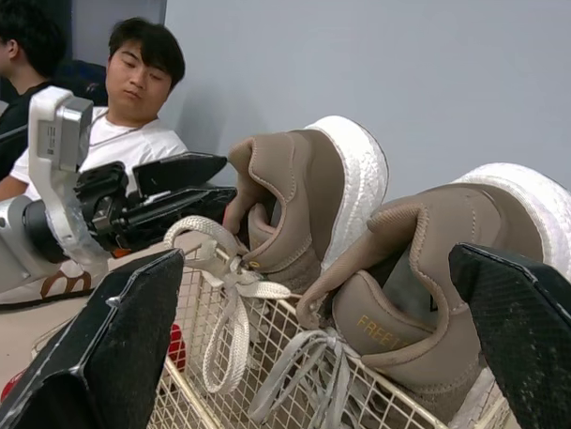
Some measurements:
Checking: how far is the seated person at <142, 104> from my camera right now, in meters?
About 0.950 meters
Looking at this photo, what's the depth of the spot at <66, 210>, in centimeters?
About 23.6 centimeters
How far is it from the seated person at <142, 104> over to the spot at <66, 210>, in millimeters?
About 800 millimeters
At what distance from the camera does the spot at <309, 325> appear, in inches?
About 8.1 inches
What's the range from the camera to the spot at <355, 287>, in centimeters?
About 20.0 centimeters
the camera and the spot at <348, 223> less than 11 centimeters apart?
No
